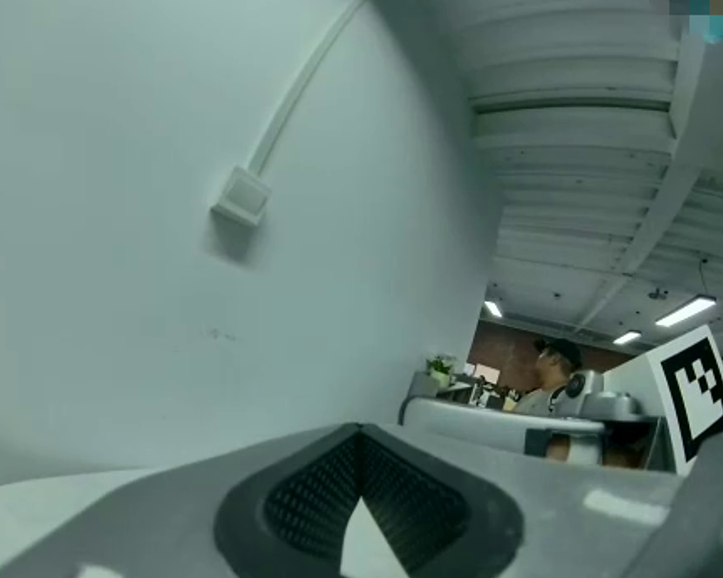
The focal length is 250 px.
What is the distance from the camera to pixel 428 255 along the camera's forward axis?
3.522ft

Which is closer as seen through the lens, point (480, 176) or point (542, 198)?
point (480, 176)

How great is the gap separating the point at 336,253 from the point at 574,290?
12.570ft

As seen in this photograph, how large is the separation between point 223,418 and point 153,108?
0.62 m

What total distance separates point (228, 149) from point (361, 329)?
0.61m

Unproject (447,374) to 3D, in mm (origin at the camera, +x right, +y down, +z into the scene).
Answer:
(431, 428, 1199)

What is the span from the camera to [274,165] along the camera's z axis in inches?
19.24

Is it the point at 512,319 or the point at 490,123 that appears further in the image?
the point at 512,319

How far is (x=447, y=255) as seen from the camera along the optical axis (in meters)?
1.22

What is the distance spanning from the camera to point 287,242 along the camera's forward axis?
55.0cm

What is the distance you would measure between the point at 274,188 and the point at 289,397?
20.25 inches

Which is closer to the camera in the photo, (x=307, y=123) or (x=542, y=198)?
(x=307, y=123)

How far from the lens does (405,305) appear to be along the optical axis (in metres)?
0.98

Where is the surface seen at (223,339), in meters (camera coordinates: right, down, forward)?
(-0.278, 0.101, 0.467)

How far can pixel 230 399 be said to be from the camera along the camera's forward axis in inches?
19.30

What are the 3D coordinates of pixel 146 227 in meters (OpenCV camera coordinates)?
(-0.347, -0.104, 0.332)

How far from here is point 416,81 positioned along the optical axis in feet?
2.69

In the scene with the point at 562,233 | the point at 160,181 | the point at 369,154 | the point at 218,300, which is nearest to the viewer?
the point at 160,181

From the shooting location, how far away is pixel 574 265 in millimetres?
2368

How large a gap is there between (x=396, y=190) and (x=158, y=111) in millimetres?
693

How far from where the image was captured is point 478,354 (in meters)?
4.89

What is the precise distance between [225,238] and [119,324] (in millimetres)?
240

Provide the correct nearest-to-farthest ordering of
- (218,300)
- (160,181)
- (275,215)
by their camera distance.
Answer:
(160,181), (218,300), (275,215)
